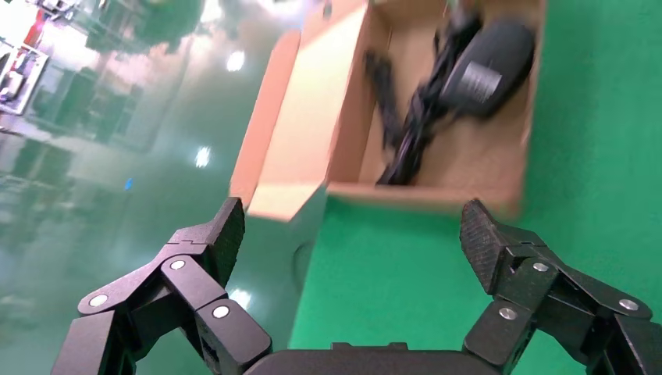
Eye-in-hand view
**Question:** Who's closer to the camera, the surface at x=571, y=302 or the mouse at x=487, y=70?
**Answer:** The surface at x=571, y=302, I think.

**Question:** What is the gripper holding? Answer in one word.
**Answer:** Nothing

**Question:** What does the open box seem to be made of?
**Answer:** The open box seems to be made of cardboard.

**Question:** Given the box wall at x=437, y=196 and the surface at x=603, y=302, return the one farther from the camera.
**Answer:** Probably the box wall at x=437, y=196.

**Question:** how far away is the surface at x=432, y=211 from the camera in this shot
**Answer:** Roughly 329 millimetres.

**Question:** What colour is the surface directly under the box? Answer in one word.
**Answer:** Green

